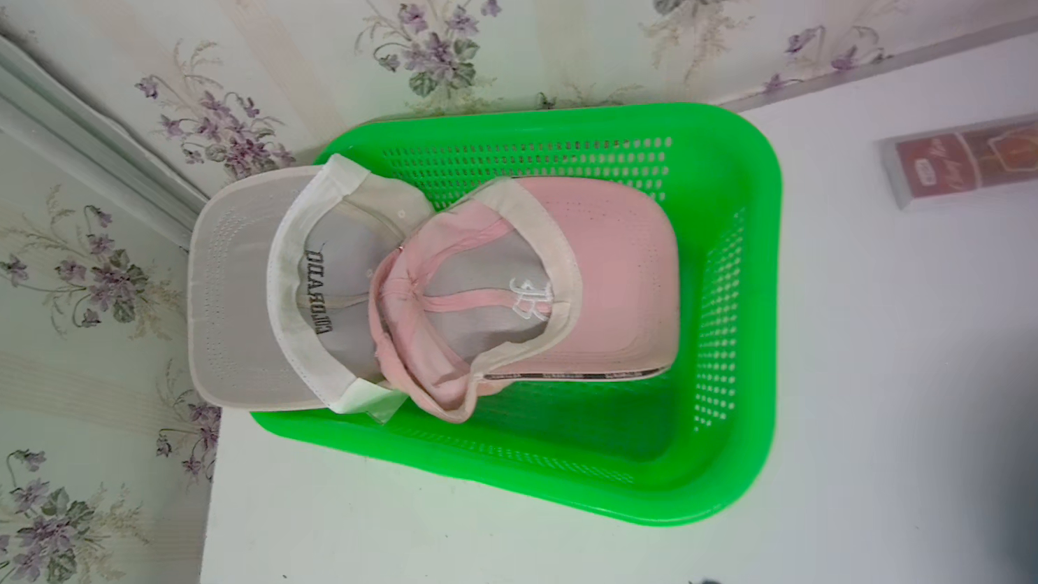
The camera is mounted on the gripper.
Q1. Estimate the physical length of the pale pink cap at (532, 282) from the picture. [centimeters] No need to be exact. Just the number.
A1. 25

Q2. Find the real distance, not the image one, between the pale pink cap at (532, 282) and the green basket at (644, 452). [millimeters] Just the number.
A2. 156

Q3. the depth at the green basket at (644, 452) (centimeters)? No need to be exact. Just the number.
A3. 35

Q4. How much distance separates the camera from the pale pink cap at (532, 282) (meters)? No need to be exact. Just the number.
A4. 0.41

